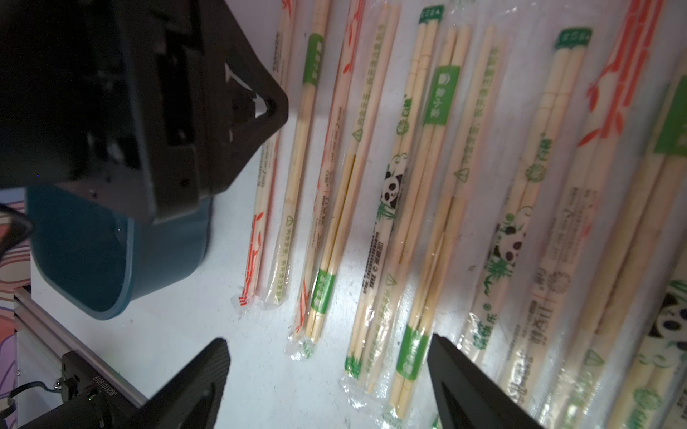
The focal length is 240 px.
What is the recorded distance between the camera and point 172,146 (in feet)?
0.222

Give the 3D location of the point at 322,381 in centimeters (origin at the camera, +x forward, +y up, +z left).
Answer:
(16.7, -10.8, 0.7)

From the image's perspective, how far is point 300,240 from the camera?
6.64 inches

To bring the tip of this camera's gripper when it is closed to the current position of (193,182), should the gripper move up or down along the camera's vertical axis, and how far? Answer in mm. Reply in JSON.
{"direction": "up", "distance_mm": 60}

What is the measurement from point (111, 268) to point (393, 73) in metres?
0.282

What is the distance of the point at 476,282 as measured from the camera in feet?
0.408

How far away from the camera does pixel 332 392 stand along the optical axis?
164 millimetres

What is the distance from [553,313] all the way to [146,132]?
0.170 m

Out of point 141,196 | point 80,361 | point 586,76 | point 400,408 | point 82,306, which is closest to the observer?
point 141,196

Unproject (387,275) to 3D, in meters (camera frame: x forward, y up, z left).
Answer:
(0.142, -0.033, -0.032)

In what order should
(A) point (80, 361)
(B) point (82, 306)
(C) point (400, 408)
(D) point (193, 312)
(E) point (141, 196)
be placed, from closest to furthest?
1. (E) point (141, 196)
2. (C) point (400, 408)
3. (B) point (82, 306)
4. (D) point (193, 312)
5. (A) point (80, 361)

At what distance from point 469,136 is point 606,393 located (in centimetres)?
12.3

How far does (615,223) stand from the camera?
0.102 m

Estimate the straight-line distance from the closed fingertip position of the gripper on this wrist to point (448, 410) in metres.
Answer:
0.045

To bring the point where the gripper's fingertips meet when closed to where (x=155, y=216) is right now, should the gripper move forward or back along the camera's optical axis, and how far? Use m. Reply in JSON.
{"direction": "back", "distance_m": 0.028}

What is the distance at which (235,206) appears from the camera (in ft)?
0.628

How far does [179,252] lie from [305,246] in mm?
94

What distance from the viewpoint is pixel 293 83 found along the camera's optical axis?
0.163 m

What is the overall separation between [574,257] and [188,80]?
0.165 m

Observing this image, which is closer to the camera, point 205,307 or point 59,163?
point 59,163

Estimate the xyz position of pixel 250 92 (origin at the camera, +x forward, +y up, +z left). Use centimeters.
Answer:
(12.8, 6.0, 4.4)

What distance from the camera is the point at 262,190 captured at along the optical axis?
17.6cm

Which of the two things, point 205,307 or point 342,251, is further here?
point 205,307

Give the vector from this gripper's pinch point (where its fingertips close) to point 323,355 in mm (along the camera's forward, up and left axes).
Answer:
(70, -40, 7)

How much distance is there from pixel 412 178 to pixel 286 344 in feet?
0.460

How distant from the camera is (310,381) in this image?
17.1 cm

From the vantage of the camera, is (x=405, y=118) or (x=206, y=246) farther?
(x=206, y=246)
